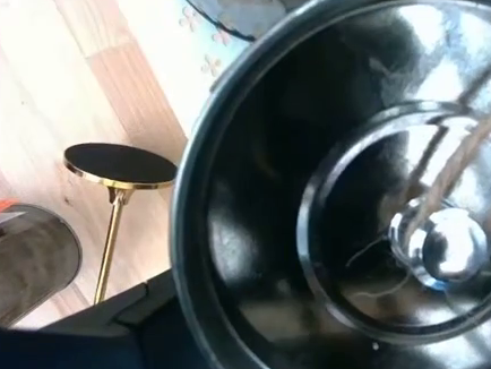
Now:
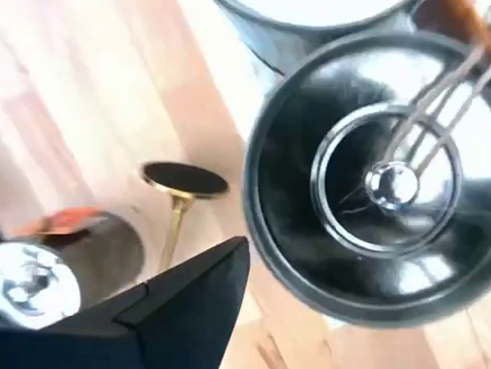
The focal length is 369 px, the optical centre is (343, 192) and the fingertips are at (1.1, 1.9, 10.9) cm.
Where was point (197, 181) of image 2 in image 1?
[137, 167]
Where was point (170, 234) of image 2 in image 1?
[107, 230]
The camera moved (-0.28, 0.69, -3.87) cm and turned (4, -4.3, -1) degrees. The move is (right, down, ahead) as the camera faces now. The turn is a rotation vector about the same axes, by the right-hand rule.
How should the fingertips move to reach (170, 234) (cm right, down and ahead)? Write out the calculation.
Match in image 1: (107, 230)
Lens distortion: small
Corrected for the turn = (107, 230) rotated by (-4, 4.3, 1) degrees = (142, 250)
Disparity in x = 142 - 170 = -28 px
Pixels from centre = 142 - 343 = -201 px
Depth = (focal length * move right - pixels from centre * move ahead) / disparity = (369 * (-0.28) - (-201) * (-3.87)) / (-28) = (-103.32 - 777.87) / (-28) = -881.19 / (-28) = 31.5 cm
Right of the camera: about -14.9 cm
Down from the camera: about 3.7 cm
Offset = (right, down, depth) - fingertips = (-14.9, 3.7, 31.5) - (1.1, 1.9, 10.9) = (-16.0, 1.8, 20.6) cm
Is that point where the fingertips would close? no
